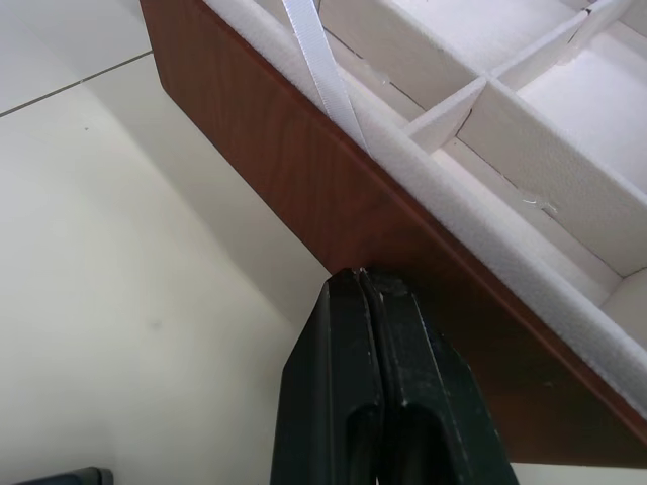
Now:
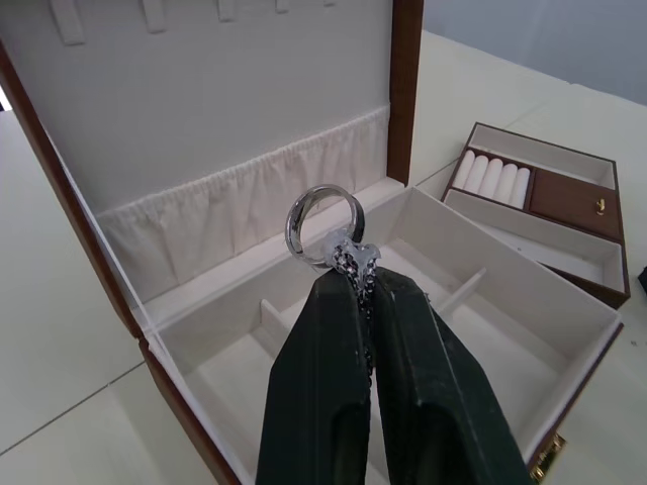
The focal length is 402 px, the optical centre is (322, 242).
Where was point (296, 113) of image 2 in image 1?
out of view
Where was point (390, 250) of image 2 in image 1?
out of view
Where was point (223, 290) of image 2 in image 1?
out of view
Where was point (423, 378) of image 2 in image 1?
on the gripper
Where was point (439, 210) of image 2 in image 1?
out of view
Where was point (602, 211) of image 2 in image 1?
out of view
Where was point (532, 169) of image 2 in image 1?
out of view
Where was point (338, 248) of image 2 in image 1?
moved
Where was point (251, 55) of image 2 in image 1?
out of view
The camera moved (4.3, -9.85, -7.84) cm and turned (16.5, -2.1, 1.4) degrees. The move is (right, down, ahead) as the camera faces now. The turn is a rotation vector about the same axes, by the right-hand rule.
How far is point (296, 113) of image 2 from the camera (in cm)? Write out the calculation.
Same point in image 1: out of view, so can't triangulate
Depth by eye: about 24.3 cm
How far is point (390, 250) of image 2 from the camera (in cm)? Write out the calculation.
Same point in image 1: out of view, so can't triangulate
Depth by eye: about 34.1 cm
